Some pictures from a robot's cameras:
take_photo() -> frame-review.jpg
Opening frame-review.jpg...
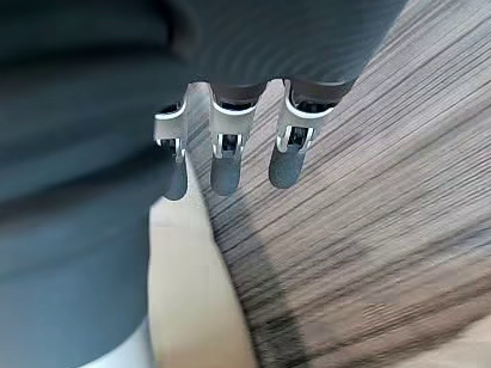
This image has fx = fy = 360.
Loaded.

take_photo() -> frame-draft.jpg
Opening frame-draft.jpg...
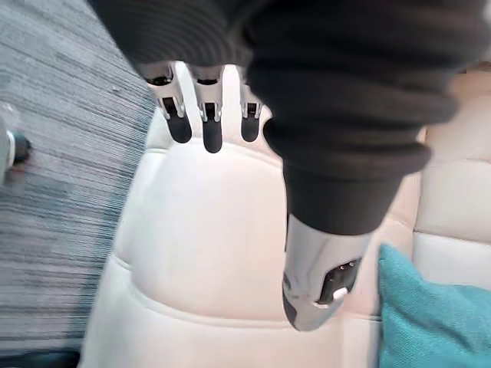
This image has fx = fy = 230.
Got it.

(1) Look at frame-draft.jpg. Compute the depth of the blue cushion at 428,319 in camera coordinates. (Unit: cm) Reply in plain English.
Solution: Seen from the camera, the blue cushion at 428,319 lies at a depth of 36.2 cm.
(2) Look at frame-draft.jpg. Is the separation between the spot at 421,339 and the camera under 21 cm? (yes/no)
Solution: no
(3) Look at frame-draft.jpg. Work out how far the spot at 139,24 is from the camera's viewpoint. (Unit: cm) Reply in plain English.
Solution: The scene depth at the spot at 139,24 is 6.3 cm.
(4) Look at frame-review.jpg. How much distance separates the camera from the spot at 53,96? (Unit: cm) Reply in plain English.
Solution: The z-distance from the camera to the spot at 53,96 is 4.9 cm.
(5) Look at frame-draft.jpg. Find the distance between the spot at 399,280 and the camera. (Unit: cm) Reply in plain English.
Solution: As far as I can tell, the spot at 399,280 is 40.1 cm from the camera.
